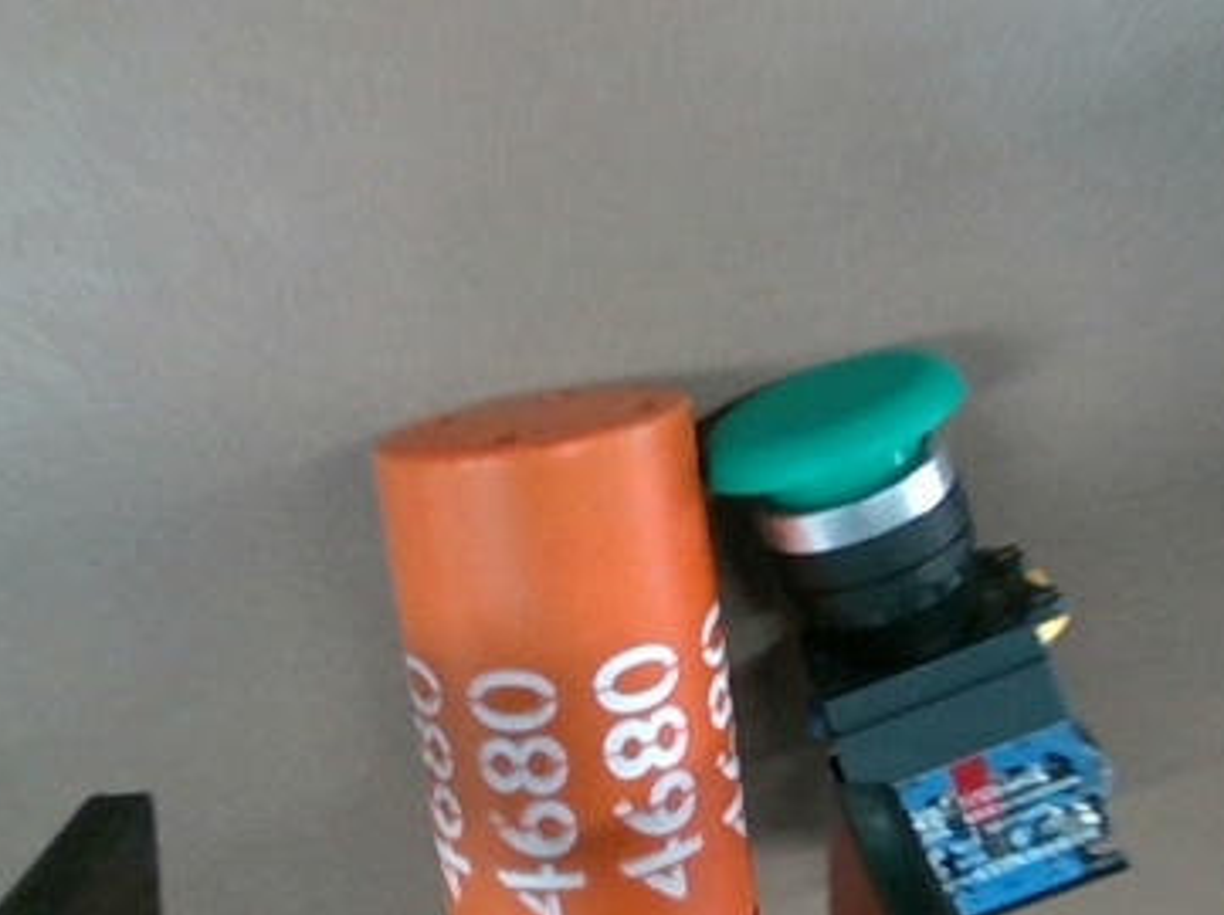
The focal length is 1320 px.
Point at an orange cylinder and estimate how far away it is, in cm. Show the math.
Position in the image: (544, 516)
Endpoints: (420, 730), (725, 687)
Size in the image = sqrt((725 - 420)^2 + (730 - 687)^2) = 308 px
Physical size: about 4.3 cm
Depth = focal length * physical size / size in the image = 1320 * 4.3 / 308 = 18.4 cm
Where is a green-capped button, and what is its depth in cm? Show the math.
Position in the image: (822, 438)
Endpoints: (709, 484), (961, 383)
Size in the image = sqrt((961 - 709)^2 + (484 - 383)^2) = 271 px
Physical size: about 3.8 cm
Depth = focal length * physical size / size in the image = 1320 * 3.8 / 271 = 18.5 cm
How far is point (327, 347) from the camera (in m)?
0.205
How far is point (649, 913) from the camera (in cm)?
17.6
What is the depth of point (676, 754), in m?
0.178
